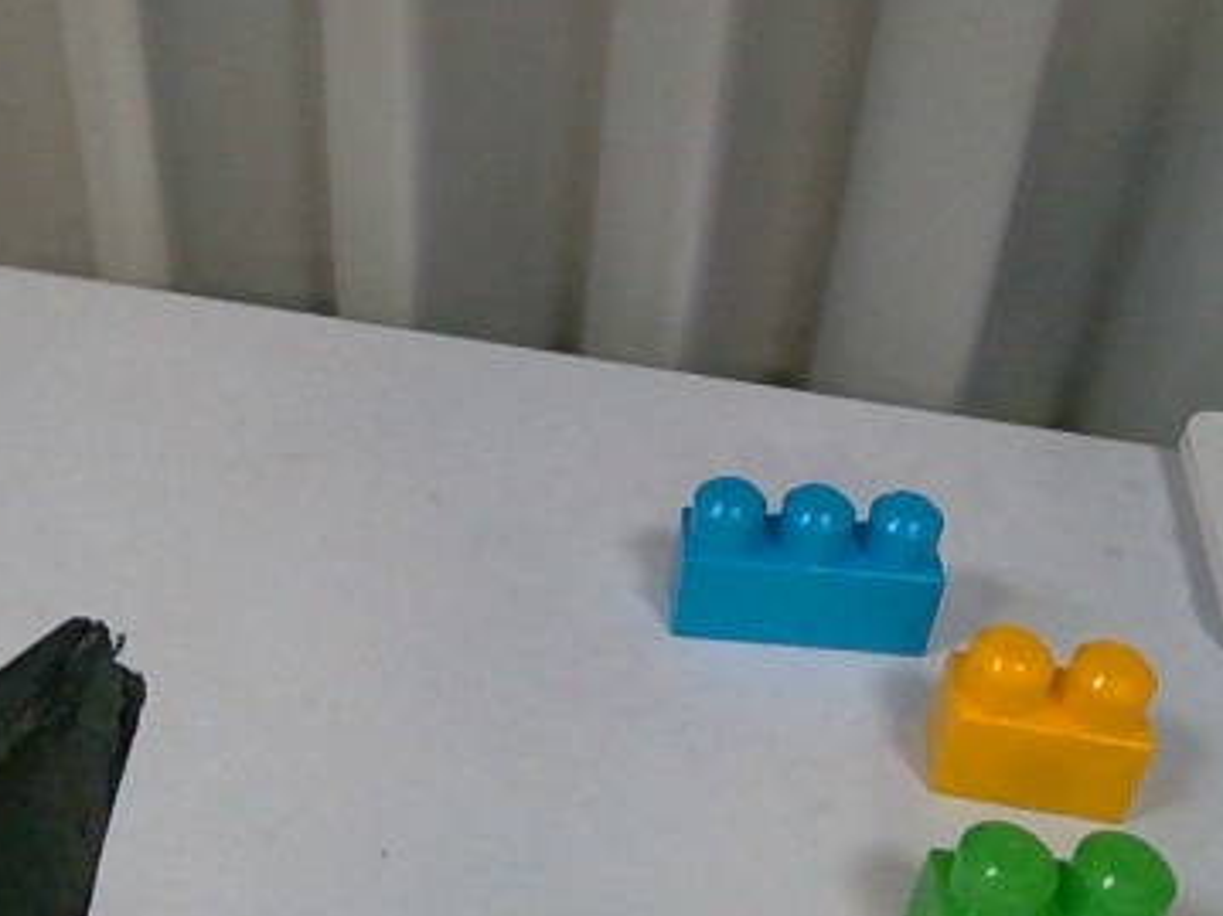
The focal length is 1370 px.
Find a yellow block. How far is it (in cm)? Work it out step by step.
Location: (1027, 730)
Edge pixels: (935, 702), (1153, 738)
Size in the image = √((1153 - 935)² + (738 - 702)²) = 221 px
True size ≈ 6.7 cm
Distance = focal length · true size / size in the image = 1370 · 6.7 / 221 = 41.5 cm
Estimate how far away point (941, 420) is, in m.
0.67
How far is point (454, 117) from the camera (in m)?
0.68
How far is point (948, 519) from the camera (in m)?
0.59
